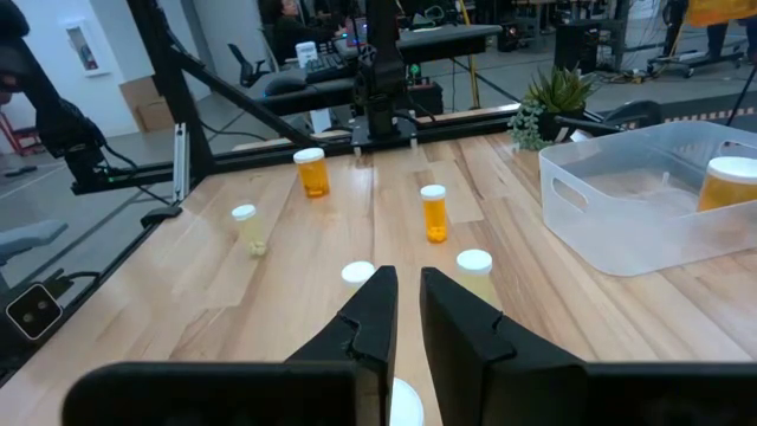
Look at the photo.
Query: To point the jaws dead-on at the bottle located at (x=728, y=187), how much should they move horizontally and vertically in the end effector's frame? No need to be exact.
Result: To center the bottle located at (x=728, y=187) on the tool axis, the gripper moves 30 cm right and 4 cm down.
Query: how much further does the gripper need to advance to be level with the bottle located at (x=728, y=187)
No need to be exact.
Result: Only counting the approach direction, the bottle located at (x=728, y=187) is forward of the fingertip plane by 23 cm.
